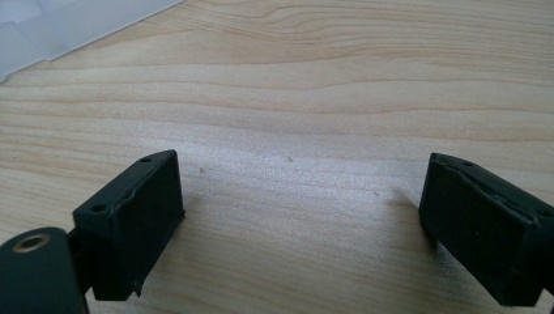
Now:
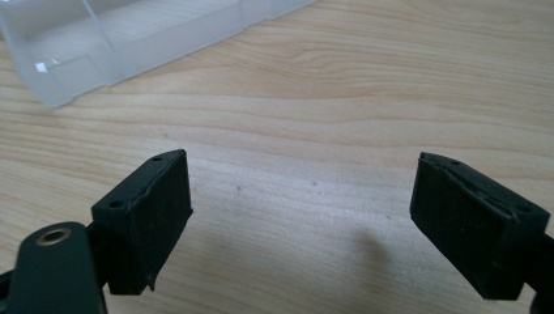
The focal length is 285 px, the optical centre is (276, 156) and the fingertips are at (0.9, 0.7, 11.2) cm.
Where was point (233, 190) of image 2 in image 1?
[195, 173]
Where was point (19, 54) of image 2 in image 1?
out of view
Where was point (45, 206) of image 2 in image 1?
out of view
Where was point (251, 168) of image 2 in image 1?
[216, 146]
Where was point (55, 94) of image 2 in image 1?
out of view
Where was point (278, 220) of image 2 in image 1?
[248, 204]
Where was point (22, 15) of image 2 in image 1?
out of view
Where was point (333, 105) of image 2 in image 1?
[311, 68]
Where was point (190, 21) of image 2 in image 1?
out of view
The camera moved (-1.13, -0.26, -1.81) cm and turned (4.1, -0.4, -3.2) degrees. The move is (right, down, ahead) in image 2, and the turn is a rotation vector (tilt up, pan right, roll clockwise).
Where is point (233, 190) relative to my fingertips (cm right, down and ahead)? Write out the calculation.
Match in image 1: (195, 173)
Lens distortion: small
Corrected for the turn = (195, 173) rotated by (-4.1, 0.4, 3.2) degrees = (195, 189)
Parallax in x = 195 - 233 = -38 px
Pixels from centre = 195 - 276 = -81 px
Depth = (focal length * move right - pixels from centre * move ahead) / parallax = (285 * (-1.13) - (-81) * (-1.81)) / (-38) = (-322.05 - 146.61) / (-38) = -468.66 / (-38) = 12.3 cm
Right of the camera = (x - centre x) * depth / focal length = (233 - 276) * 12.3 / 285 = -1.9 cm
Down from the camera = (y - centre y) * depth / focal length = (190 - 156) * 12.3 / 285 = 1.5 cm
From the fingertips = (right, down, depth) - fingertips = (-1.9, 1.5, 12.3) - (0.9, 0.7, 11.2) = (-2.8, 0.8, 1.1) cm
Between the fingers? maybe
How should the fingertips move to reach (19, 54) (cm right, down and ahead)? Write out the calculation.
Match in image 1: out of view, so can't triangulate
Depth ~ 14.8 cm
Right of the camera = (x - centre x) * depth / focal length = (19 - 276) * 14.8 / 285 = -13.3 cm
Down from the camera = (y - centre y) * depth / focal length = (54 - 156) * 14.8 / 285 = -5.3 cm
From the fingertips = (right, down, depth) - fingertips = (-13.3, -5.3, 14.8) - (0.9, 0.7, 11.2) = (-14.2, -6.0, 3.6) cm
Between the fingers? no
